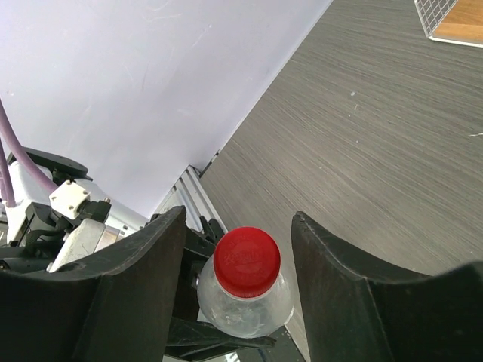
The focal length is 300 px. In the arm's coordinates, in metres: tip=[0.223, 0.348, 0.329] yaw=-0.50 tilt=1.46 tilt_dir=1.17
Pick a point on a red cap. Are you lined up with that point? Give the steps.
Red cap: at (247, 261)
Where the gripper would land, going straight down: (417, 299)
Gap right in the image ≈ 0.006 m, ignoring height (the point only appears left of the landing spot because of the viewpoint)
Gap up in the image ≈ -0.024 m, ignoring height (the point only appears above the landing spot because of the viewpoint)
Image right, in the arm's axes = (cos(yaw), sin(yaw)) = (cos(-0.50), sin(-0.50)) = (0.878, -0.479)
Image up, in the arm's axes = (-sin(yaw), cos(yaw)) = (0.479, 0.878)
Move = gap right · image right + gap up · image up = 0.006 · (0.878, -0.479) + (-0.024) · (0.479, 0.878) = (-0.006, -0.024) m
New position = tip + move = (0.223, 0.348) + (-0.006, -0.024) = (0.217, 0.324) m
Distance to move = √((-0.006)² + (-0.024)²) = 0.025 m
Lined up (within 0.02 m)? 0.025 ≥ 0.02, so no
